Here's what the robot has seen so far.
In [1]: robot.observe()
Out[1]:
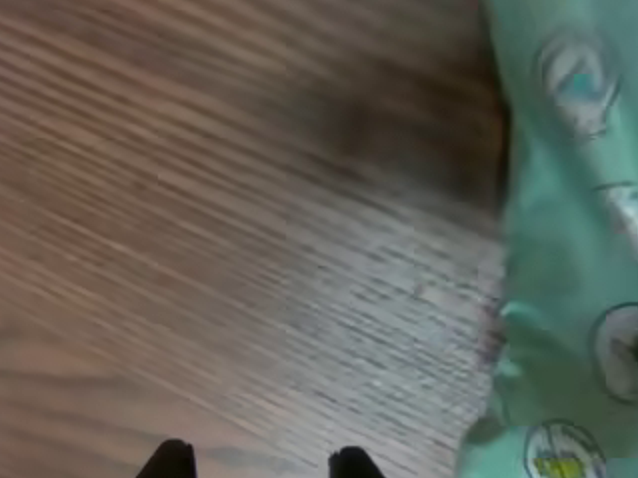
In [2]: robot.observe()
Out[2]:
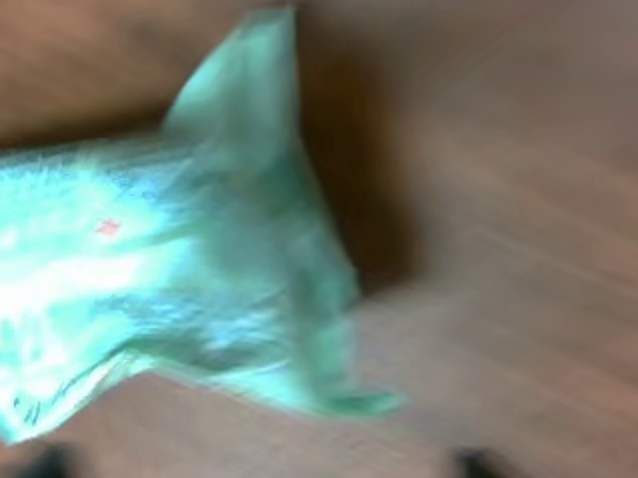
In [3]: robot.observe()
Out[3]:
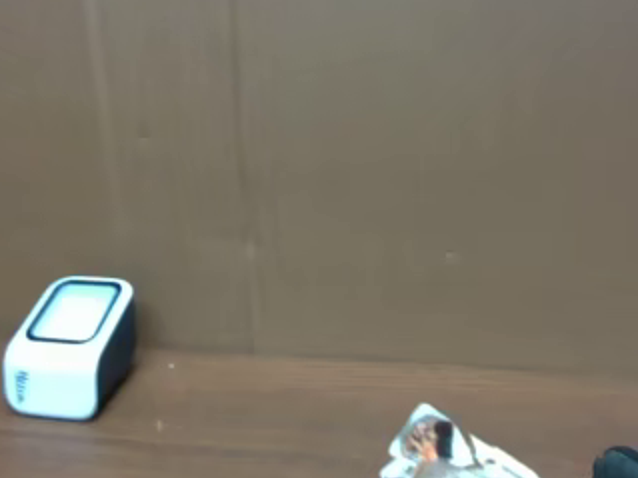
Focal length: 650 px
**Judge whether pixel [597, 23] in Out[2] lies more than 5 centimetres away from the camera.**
Yes.

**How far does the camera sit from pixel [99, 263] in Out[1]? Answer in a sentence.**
Pixel [99, 263] in Out[1] has a depth from the camera of 14.9 centimetres.

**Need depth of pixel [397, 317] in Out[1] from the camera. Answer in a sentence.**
Pixel [397, 317] in Out[1] is at a depth of 13.1 centimetres.

